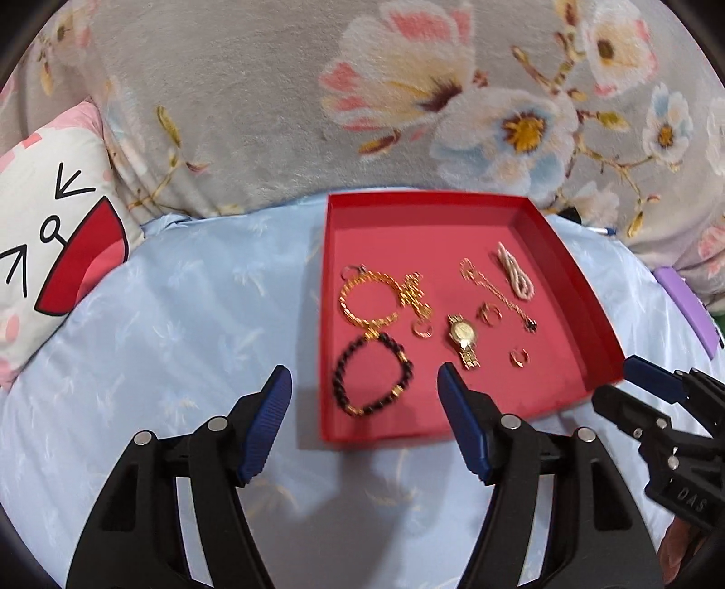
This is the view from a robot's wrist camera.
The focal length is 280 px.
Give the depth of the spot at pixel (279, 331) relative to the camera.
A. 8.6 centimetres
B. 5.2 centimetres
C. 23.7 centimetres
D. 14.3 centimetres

C. 23.7 centimetres

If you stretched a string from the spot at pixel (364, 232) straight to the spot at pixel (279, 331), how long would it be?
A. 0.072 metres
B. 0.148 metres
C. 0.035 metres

B. 0.148 metres

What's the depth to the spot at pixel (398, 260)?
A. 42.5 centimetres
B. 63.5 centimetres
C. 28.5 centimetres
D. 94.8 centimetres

C. 28.5 centimetres

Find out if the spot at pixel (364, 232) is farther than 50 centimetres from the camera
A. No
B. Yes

A. No

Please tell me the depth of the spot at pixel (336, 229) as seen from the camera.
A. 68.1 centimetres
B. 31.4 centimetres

B. 31.4 centimetres

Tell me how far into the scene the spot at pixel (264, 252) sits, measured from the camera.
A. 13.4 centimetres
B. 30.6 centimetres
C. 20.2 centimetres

B. 30.6 centimetres

